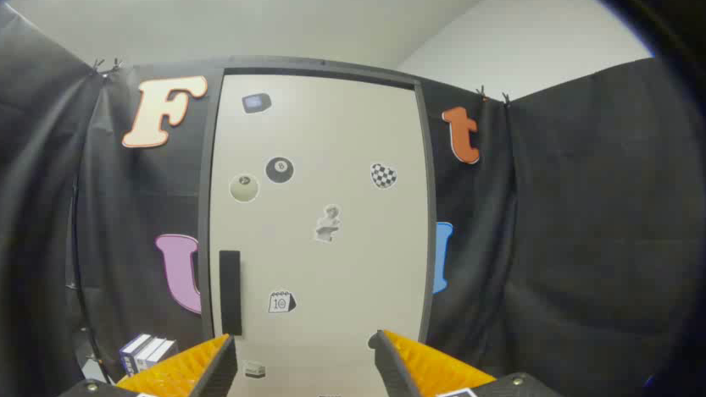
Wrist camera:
<question>Work out how far point [180, 322] is from the camera's viewpoint. A rough figure will do.</question>
<answer>Roughly 679mm</answer>
<question>Work out how far the cabinet located at [319, 250] is from the camera's viewpoint. A rough figure will do.</question>
<answer>Roughly 404mm</answer>
<question>Work out how far the handle located at [229, 292] is from the camera's viewpoint. A rough figure will do.</question>
<answer>Roughly 340mm</answer>
<question>Work out how far point [117, 176] is from the camera's viewpoint. A rough figure will do.</question>
<answer>Roughly 677mm</answer>
<question>Work out how far point [413, 67] is from the camera's viewpoint. A rough figure will do.</question>
<answer>Roughly 2424mm</answer>
